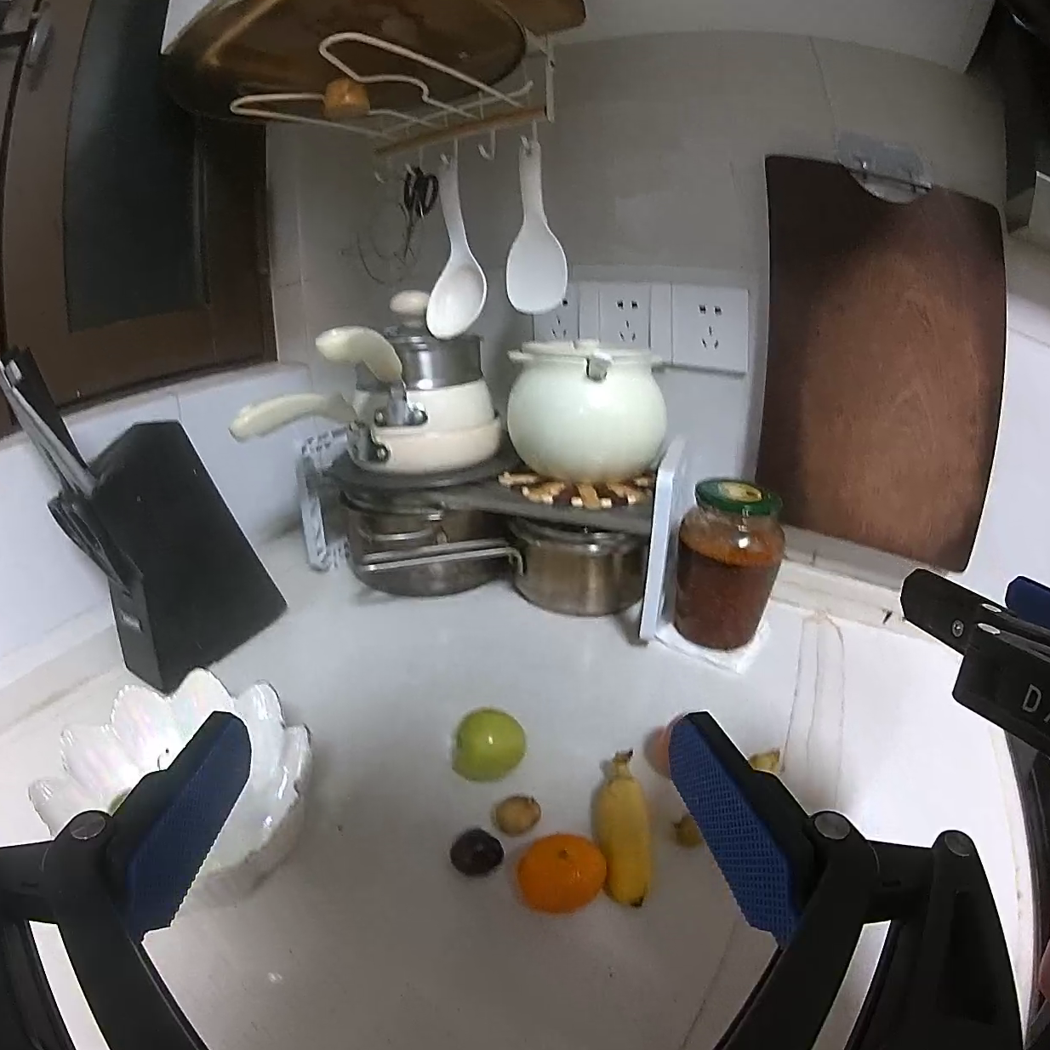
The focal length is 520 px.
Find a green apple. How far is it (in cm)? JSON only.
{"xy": [491, 741], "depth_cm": 32.1}
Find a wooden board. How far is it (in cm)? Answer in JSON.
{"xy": [883, 384], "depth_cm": 35.2}
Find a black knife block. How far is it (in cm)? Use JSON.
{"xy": [193, 591], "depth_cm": 42.9}
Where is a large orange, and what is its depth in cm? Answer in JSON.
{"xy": [562, 871], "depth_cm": 23.4}
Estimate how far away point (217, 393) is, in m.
0.511
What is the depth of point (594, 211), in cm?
47.3
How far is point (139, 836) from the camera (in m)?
0.063
